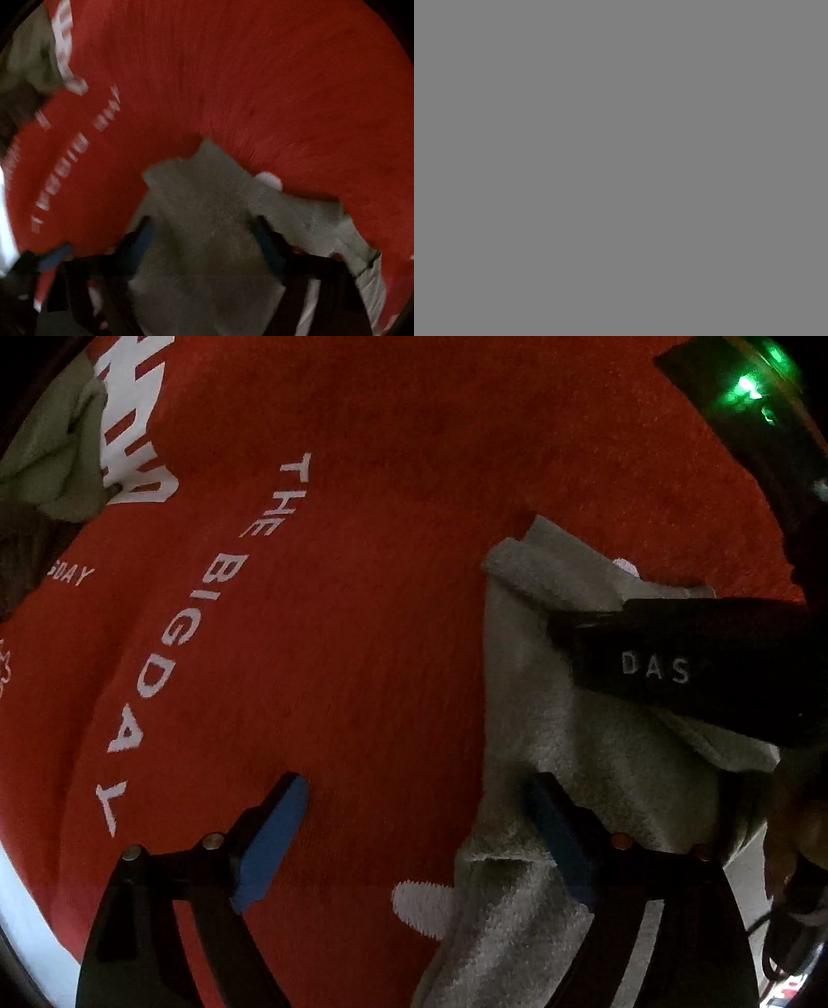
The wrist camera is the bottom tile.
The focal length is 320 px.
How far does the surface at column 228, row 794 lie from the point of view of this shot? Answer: about 112 mm
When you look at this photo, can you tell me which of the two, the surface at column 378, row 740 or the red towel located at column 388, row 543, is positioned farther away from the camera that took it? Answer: the red towel located at column 388, row 543
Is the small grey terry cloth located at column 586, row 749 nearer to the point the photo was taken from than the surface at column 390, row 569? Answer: yes
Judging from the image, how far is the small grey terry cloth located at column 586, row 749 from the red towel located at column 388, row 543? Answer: about 153 mm
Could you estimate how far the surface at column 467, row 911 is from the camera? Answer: about 90 mm
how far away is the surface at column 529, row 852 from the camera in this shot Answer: about 93 mm
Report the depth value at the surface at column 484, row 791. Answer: about 111 mm
